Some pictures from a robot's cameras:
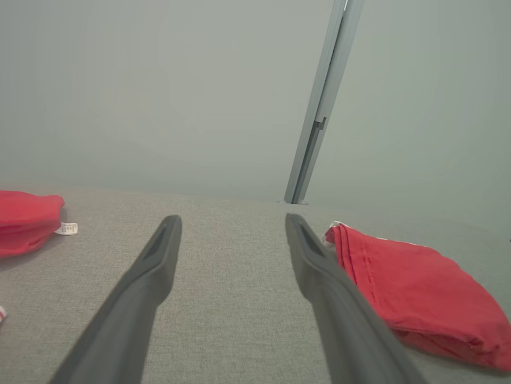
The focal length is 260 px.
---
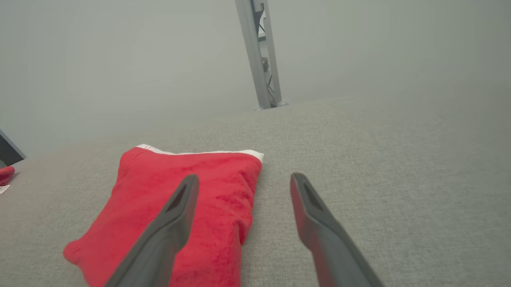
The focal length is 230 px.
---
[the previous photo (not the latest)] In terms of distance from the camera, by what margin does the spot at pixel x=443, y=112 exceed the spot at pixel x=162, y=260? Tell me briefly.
Approximately 70.6 cm.
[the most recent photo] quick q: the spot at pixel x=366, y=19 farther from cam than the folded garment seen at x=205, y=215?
Yes.
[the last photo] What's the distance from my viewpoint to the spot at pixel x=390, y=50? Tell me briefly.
60.5 cm.
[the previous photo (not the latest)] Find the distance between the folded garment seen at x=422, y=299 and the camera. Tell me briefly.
It's 25.0 cm away.
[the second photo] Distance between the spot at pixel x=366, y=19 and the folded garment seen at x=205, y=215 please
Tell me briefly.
That's roughly 61.3 cm.
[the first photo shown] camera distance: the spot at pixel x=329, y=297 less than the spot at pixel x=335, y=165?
Yes.
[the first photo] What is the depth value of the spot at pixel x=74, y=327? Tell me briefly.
About 19.7 cm from the camera.
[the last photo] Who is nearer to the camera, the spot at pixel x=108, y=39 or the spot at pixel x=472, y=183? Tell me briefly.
The spot at pixel x=472, y=183 is closest.
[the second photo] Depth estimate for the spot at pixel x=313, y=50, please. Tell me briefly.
The spot at pixel x=313, y=50 sits about 62.1 cm away.
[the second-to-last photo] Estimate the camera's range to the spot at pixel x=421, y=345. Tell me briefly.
Somewhere near 23.8 cm.
